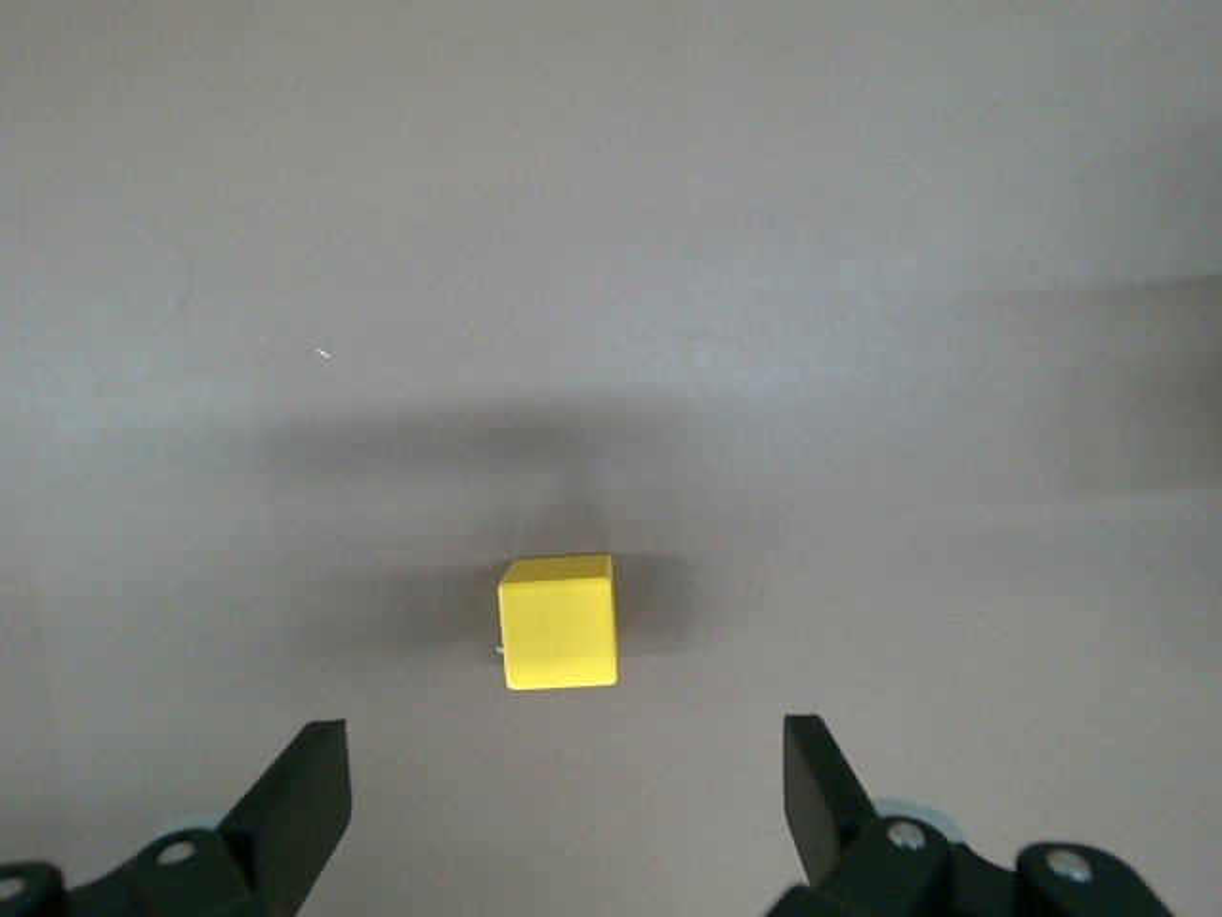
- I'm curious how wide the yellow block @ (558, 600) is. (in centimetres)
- Something like 4.9 cm.
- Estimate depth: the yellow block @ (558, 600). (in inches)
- 12.6 in or so.
